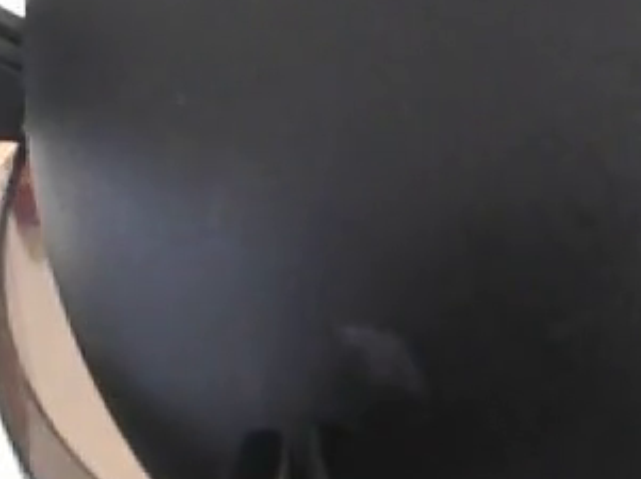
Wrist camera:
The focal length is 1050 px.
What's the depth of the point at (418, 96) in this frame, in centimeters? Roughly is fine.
About 11 cm
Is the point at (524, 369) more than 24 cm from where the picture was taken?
Nope
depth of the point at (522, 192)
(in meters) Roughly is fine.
About 0.11 m
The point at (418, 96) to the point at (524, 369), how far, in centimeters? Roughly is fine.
About 3 cm
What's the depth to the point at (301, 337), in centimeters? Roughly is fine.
About 12 cm
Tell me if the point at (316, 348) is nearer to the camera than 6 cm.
Nope
